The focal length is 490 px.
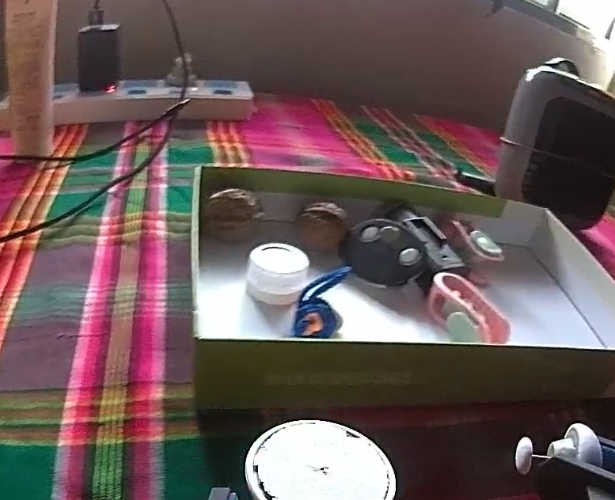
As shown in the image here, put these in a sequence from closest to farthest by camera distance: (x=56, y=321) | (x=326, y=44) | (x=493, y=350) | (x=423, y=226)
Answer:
(x=493, y=350), (x=56, y=321), (x=423, y=226), (x=326, y=44)

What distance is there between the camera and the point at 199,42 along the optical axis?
59.4 centimetres

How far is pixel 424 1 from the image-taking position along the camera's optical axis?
621 mm

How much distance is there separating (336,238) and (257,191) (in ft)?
0.179

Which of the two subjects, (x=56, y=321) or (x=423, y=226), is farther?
(x=423, y=226)

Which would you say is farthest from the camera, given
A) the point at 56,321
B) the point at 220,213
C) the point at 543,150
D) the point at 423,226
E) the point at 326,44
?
the point at 326,44

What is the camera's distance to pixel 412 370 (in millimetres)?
173

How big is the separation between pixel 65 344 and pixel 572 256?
11.81 inches

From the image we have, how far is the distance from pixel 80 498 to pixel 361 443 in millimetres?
96

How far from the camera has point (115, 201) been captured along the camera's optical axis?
0.965 ft

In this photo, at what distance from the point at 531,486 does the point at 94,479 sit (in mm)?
167

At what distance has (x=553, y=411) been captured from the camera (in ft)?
0.663

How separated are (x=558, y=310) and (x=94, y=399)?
0.869 feet

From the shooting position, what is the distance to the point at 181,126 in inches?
17.04

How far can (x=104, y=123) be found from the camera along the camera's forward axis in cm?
42.9

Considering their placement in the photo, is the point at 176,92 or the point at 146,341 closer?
the point at 146,341

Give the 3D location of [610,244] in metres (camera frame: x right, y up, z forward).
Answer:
(0.294, 0.024, 0.415)

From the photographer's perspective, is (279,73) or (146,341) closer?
(146,341)

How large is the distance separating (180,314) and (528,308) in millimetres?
198

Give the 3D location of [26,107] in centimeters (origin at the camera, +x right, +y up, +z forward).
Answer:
(-20.8, 12.2, 32.1)

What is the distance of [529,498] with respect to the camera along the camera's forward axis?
15.9 cm

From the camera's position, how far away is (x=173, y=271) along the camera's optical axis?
0.239 meters

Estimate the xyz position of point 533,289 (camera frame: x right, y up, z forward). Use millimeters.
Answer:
(144, -19, 290)
